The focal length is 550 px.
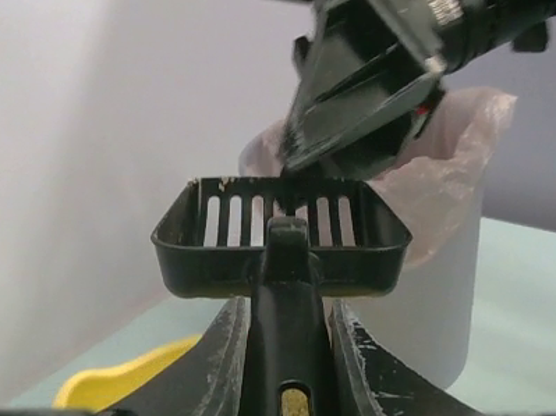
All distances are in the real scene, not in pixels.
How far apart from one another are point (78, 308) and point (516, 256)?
62.4 cm

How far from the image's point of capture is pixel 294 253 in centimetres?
15.9

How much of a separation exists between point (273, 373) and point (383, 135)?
0.22 meters

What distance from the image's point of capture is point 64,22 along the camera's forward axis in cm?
67.5

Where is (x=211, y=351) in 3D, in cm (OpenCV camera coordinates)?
(-1.4, 2.9, 11.0)

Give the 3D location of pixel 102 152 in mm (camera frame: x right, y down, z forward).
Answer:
(-231, -72, 736)

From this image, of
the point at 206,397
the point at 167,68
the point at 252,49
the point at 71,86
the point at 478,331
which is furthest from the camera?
the point at 252,49

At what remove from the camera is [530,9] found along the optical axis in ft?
1.04

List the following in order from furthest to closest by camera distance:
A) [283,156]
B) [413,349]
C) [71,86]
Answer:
[71,86] > [413,349] > [283,156]

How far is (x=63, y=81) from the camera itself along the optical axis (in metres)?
0.69

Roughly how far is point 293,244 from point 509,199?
83.9cm

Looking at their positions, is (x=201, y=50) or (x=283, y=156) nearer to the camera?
(x=283, y=156)

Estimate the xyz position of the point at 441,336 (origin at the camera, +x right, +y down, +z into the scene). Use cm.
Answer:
(16.0, 12.5, 51.8)

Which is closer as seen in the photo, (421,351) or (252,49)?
(421,351)

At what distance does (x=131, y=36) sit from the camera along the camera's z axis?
739 mm

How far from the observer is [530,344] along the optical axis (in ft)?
2.00

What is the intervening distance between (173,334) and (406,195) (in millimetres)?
456

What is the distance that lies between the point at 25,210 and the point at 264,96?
0.42 meters

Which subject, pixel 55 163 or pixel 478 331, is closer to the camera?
pixel 478 331

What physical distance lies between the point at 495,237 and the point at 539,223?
112 mm

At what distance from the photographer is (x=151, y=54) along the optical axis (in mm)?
764

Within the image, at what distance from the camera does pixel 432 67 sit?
0.26 meters

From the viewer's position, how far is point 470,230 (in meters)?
0.48
